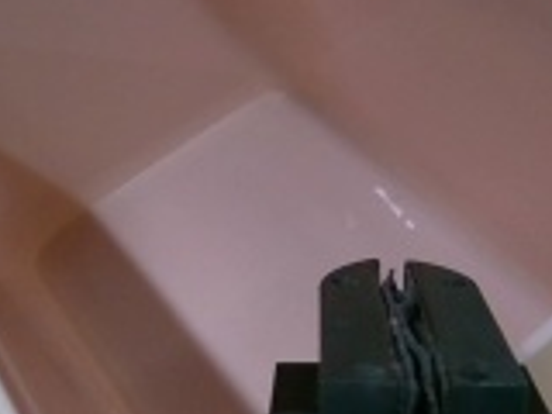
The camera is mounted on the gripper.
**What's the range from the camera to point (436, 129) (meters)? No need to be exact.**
0.27 meters

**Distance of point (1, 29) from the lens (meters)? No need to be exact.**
0.26 meters

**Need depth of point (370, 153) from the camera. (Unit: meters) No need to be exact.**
0.32 meters

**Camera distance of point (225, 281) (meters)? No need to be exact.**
0.29 meters

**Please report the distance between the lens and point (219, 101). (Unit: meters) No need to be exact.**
0.34 meters

